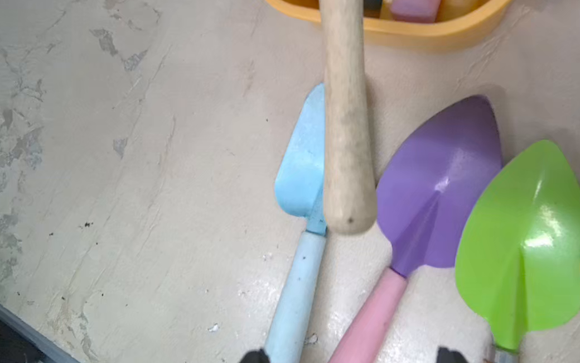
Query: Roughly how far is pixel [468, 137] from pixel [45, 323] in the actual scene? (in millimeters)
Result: I'd say 405 millimeters.
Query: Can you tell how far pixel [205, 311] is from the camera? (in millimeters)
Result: 315 millimeters.
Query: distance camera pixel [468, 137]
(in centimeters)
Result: Around 21.5 centimeters.
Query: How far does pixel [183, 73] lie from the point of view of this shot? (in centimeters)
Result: 33.5 centimeters or so.
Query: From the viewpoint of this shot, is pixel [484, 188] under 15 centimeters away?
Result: no
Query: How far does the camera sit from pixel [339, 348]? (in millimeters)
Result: It's 236 millimeters away.
